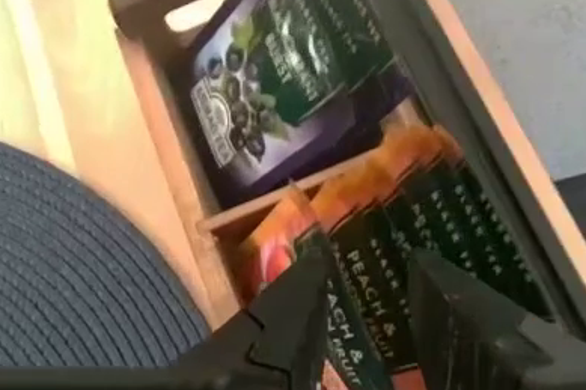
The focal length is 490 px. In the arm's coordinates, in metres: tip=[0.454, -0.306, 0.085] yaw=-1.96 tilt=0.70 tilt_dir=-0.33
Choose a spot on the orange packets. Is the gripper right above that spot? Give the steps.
Orange packets: at (375, 286)
Where the gripper would land: (365, 296)
Gap right in the picture ≈ 0.002 m
Gap up in the picture ≈ 0.002 m
Picture right, in the arm's axes = (cos(yaw), sin(yaw)) = (cos(-1.96), sin(-1.96)) = (-0.379, -0.925)
Picture up, in the arm's axes = (-sin(yaw), cos(yaw)) = (0.925, -0.379)
Move = gap right * picture right + gap up * picture up = 0.002 * (-0.379, -0.925) + 0.002 * (0.925, -0.379) = (0.001, -0.003) m
New position = tip + move = (0.454, -0.306) + (0.001, -0.003) = (0.455, -0.309) m
Distance to move = sqrt(0.001^2 + (-0.003)^2) = 0.003 m
Lined up (within 0.02 m)? 0.003 < 0.02, so yes
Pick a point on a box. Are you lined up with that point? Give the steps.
Box: at (160, 73)
Where the gripper would land: (365, 296)
Gap right in the picture ≈ -0.071 m
Gap up in the picture ≈ 0.084 m
Picture right, in the arm's axes = (cos(yaw), sin(yaw)) = (cos(-1.96), sin(-1.96)) = (-0.379, -0.925)
Picture up, in the arm's axes = (-sin(yaw), cos(yaw)) = (0.925, -0.379)
Move = gap right * picture right + gap up * picture up = -0.071 * (-0.379, -0.925) + 0.084 * (0.925, -0.379) = (0.105, 0.034) m
New position = tip + move = (0.454, -0.306) + (0.105, 0.034) = (0.559, -0.272) m
Distance to move = sqrt(0.105^2 + 0.034^2) = 0.110 m
Lined up (within 0.02 m)? 0.110 >= 0.02, so no
